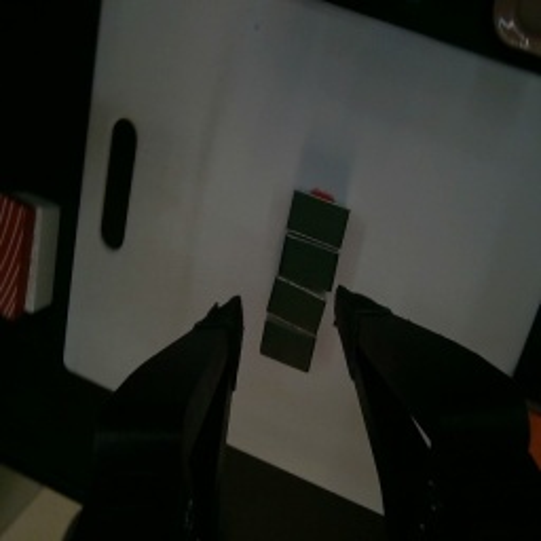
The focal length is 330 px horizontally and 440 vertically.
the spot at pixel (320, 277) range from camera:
8.4 in
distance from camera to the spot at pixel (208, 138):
9.3 in
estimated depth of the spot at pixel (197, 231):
9.8 in
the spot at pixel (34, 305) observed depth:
10.4 in
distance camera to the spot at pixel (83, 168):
10.0 in
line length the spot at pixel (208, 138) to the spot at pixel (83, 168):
4.1 in
